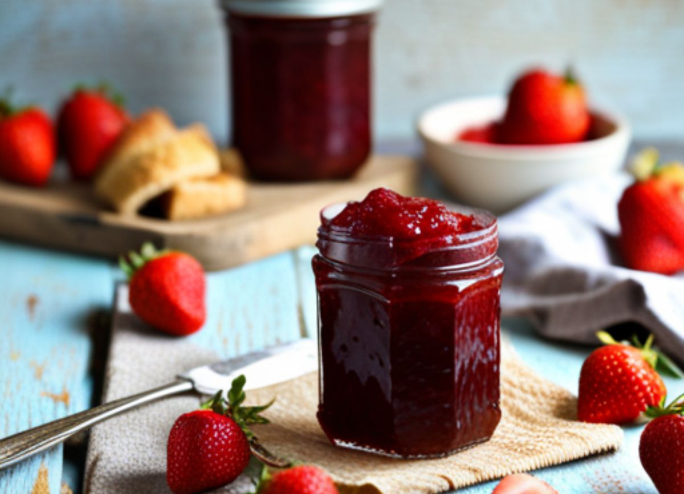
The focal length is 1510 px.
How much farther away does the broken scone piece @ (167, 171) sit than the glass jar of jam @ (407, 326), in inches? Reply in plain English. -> Along the optical axis, the broken scone piece @ (167, 171) is offset behind the glass jar of jam @ (407, 326) by 8.1 inches.
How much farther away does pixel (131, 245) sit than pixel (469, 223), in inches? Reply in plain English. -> Along the optical axis, pixel (131, 245) is offset behind pixel (469, 223) by 7.7 inches.
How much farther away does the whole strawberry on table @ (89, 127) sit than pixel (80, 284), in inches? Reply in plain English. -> Along the optical axis, the whole strawberry on table @ (89, 127) is offset behind pixel (80, 284) by 4.2 inches.
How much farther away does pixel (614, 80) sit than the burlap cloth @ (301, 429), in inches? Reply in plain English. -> Along the optical axis, pixel (614, 80) is offset behind the burlap cloth @ (301, 429) by 15.3 inches.
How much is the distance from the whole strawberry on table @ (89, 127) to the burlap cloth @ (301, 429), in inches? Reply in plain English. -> Measured point to point, the whole strawberry on table @ (89, 127) and the burlap cloth @ (301, 429) are 12.5 inches apart.
